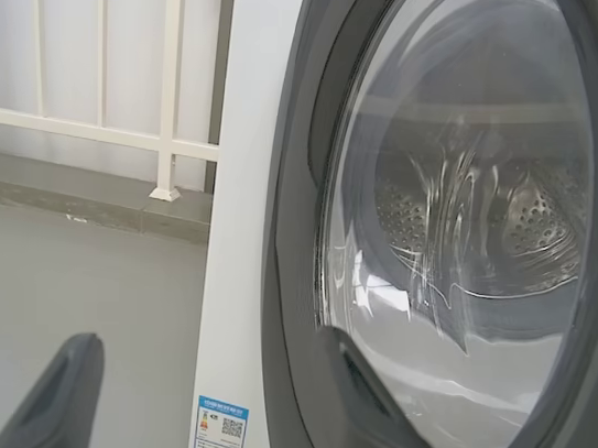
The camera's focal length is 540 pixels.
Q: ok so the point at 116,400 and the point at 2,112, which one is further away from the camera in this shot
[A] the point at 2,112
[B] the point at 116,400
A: [A] the point at 2,112
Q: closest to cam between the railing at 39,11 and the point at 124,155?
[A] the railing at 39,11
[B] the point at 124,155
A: [A] the railing at 39,11
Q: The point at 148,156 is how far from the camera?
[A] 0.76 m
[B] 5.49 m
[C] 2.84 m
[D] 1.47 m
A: [D] 1.47 m
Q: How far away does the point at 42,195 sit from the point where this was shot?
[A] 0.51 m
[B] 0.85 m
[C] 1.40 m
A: [C] 1.40 m
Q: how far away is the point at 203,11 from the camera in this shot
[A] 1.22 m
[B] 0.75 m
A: [A] 1.22 m
